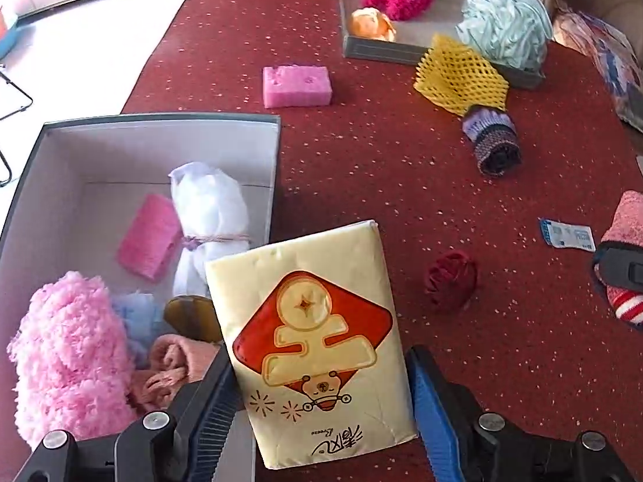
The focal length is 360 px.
[request] How wide must the gripper open to fit around the dark red cloth? No need to be exact.
[reply] The dark red cloth is roughly 4 centimetres across.
[request] If I'm looking through this camera, how far away is the dark red cloth? No need to be exact.
[reply] The estimated depth of the dark red cloth from the camera is 27 centimetres.
[request] Give an estimate of the distance between the cream tissue pack near (312, 338) and the dark red cloth near (449, 281). No need to be exact.
[reply] The distance from the cream tissue pack to the dark red cloth is 20 centimetres.
[request] Do you think the open grey box or the cream tissue pack is closer to the camera?
[reply] When the open grey box and the cream tissue pack are compared by distance to the camera, the closer is the cream tissue pack.
